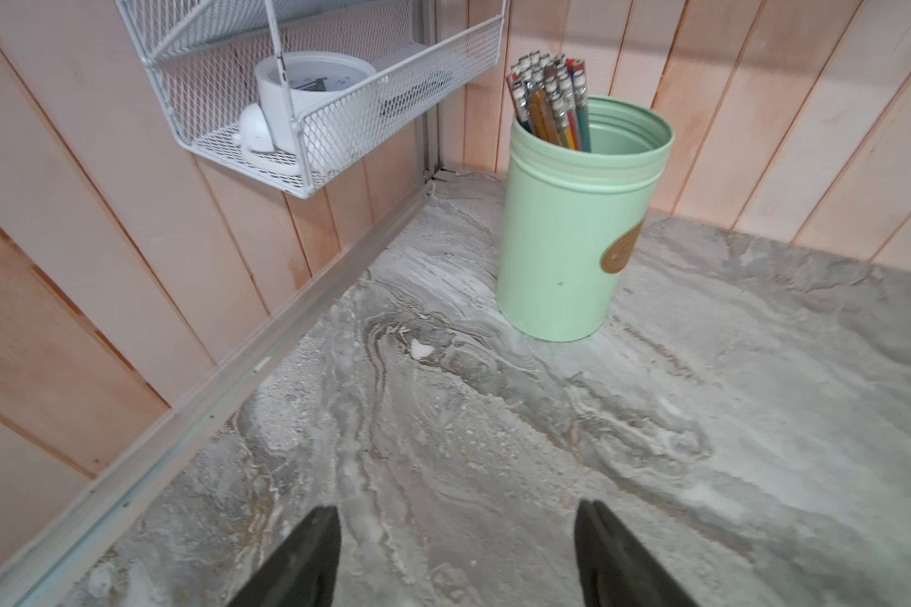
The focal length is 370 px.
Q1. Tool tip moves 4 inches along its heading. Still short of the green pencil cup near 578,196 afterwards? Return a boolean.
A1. True

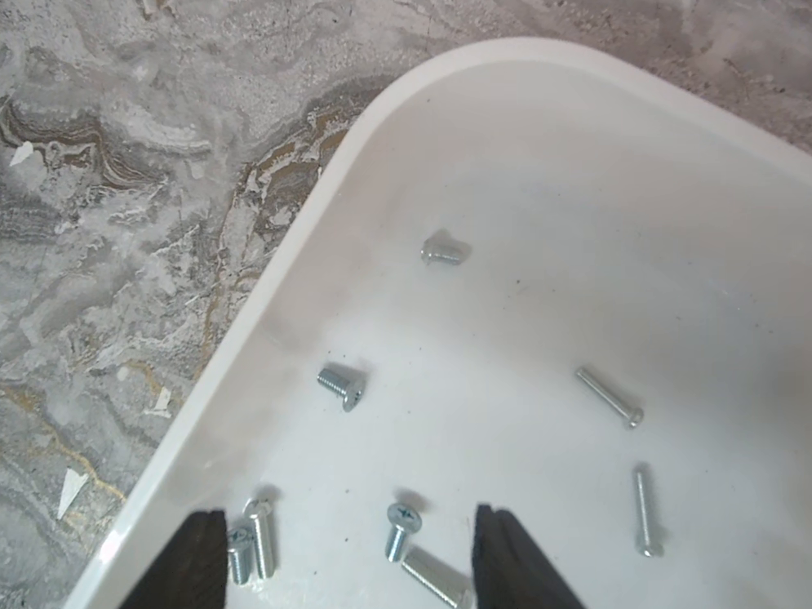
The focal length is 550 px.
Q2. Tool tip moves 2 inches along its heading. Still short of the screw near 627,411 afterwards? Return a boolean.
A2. True

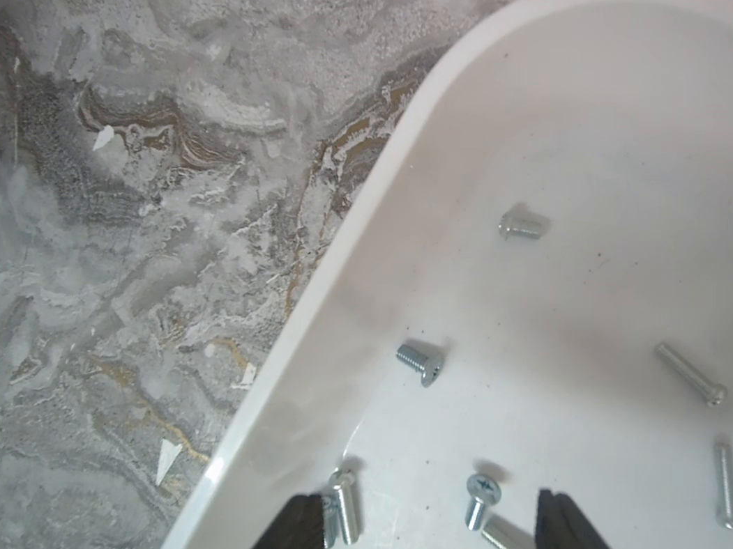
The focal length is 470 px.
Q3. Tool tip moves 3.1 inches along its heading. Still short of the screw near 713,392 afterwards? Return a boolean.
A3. False

